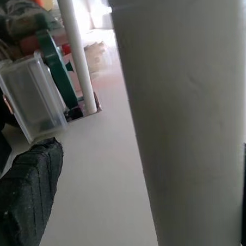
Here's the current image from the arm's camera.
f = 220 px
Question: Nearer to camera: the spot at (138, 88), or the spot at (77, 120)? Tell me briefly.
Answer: the spot at (138, 88)

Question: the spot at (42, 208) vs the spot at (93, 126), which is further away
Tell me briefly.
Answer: the spot at (93, 126)

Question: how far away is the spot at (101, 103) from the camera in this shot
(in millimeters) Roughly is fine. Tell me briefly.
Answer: 945 millimetres, roughly.

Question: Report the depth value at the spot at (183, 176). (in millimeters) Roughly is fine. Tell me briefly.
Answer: 67 millimetres or so.

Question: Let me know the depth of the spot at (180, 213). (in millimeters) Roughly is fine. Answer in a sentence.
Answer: The spot at (180, 213) sits about 71 millimetres away.

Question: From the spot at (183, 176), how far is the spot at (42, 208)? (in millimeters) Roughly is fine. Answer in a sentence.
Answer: They're about 49 millimetres apart.

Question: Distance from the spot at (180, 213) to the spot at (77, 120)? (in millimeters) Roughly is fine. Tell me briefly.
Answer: ~814 millimetres

